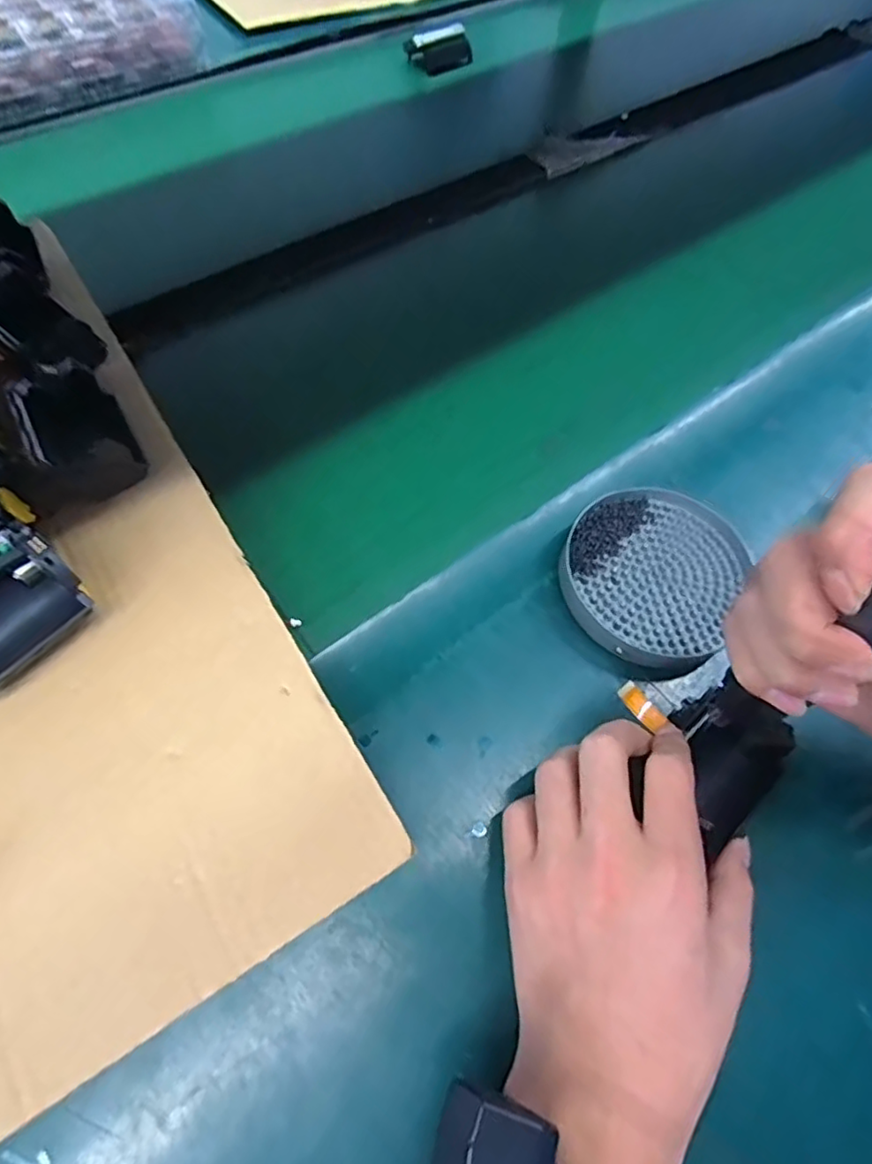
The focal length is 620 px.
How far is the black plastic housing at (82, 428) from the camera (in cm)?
33.8
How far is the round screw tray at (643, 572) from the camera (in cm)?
38.2
